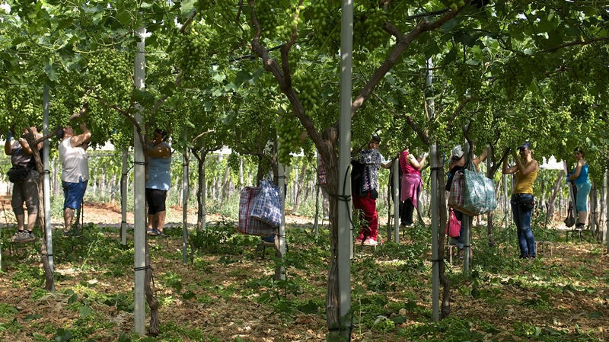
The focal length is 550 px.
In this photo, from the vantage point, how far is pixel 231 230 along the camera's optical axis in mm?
7945

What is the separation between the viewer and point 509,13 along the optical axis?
3490 millimetres

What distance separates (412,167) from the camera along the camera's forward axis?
8836mm

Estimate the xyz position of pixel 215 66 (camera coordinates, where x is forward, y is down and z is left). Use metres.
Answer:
(5.11, -0.97, 0.82)

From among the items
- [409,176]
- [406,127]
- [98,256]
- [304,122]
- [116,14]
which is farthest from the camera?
[409,176]

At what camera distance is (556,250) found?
8484 millimetres

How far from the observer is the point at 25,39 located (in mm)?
3709

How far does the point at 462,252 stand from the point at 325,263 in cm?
187

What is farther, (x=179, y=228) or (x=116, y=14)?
(x=179, y=228)

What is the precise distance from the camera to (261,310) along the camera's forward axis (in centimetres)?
452

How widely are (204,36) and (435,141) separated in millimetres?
2246

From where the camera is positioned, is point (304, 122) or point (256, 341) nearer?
point (304, 122)

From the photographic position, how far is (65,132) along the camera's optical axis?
6.93 m

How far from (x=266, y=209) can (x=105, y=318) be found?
5.75ft

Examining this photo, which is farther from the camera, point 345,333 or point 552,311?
point 552,311

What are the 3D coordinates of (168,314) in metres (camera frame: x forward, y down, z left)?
(4.32, 1.13, 1.07)

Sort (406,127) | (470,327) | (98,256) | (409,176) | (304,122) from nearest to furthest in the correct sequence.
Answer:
(304,122) < (470,327) < (406,127) < (98,256) < (409,176)

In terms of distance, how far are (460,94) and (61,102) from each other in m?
3.15

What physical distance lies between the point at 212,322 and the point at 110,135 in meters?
3.51

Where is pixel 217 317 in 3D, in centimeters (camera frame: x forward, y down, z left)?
(430, 114, 68)

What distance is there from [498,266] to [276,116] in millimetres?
3102

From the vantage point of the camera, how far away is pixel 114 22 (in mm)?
3676

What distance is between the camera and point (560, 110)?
20.5 ft
